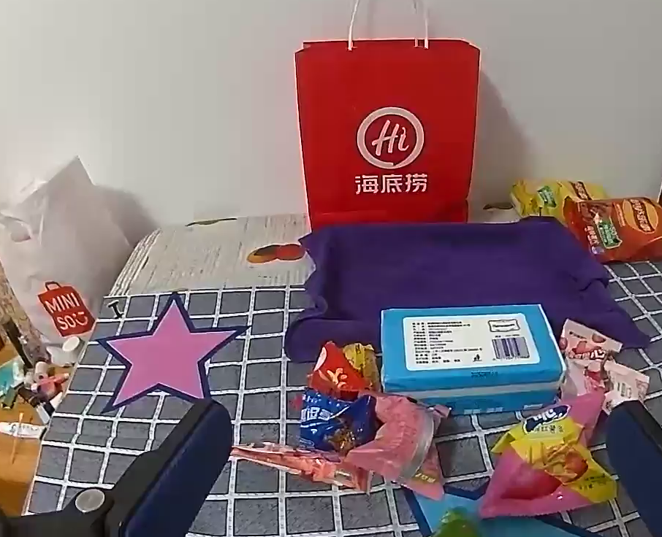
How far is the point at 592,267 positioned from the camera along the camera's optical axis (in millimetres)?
473

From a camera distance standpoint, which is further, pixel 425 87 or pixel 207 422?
pixel 425 87

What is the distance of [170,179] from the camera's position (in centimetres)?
69.6

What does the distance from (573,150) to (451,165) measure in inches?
11.35

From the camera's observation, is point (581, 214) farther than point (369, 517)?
Yes

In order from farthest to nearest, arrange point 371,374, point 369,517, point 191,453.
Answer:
point 371,374 > point 369,517 > point 191,453

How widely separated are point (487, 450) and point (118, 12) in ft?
2.410

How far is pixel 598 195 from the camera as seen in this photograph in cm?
62.2

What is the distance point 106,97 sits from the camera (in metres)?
0.614

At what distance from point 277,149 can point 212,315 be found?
0.288 metres

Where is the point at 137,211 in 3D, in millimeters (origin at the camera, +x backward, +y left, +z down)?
(-724, 340, -96)

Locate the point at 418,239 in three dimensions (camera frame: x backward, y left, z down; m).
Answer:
(-0.589, -0.116, -0.039)

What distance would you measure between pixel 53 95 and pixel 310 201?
1.592ft

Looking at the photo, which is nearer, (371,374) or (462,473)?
(462,473)

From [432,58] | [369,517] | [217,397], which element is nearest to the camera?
[369,517]

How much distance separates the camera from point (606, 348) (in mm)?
387

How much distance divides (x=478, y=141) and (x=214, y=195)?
43.5 cm

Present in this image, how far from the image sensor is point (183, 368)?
0.453 m

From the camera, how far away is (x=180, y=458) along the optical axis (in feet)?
0.279

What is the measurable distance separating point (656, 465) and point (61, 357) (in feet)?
2.748

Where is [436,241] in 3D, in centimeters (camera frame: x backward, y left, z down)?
(-58.7, -14.0, -3.6)

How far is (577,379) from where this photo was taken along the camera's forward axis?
0.339m

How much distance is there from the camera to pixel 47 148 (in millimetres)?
650
